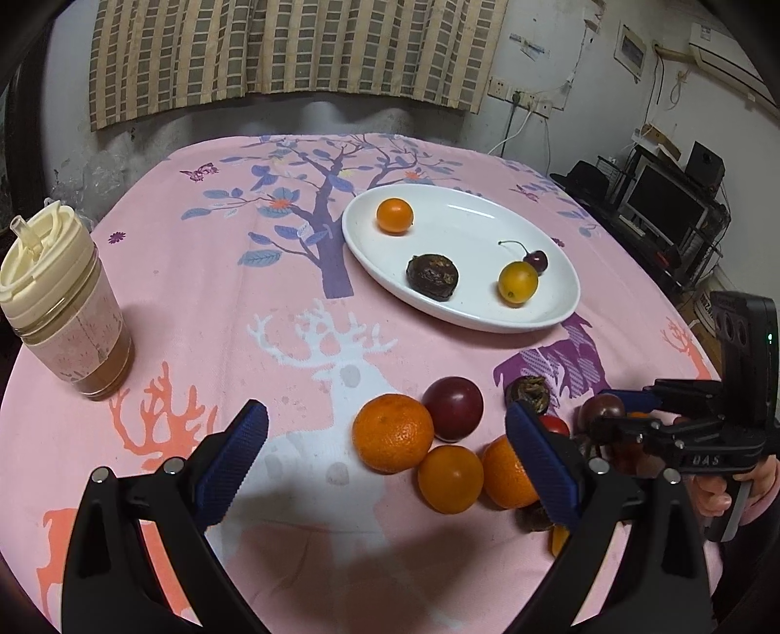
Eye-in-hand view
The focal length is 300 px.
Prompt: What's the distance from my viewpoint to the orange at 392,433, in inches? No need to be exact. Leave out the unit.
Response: 6

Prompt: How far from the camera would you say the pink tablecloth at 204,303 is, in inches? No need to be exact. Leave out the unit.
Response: 8

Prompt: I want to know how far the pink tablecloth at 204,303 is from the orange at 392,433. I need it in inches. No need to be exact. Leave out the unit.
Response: 7

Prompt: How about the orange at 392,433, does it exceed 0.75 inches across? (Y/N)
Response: Y

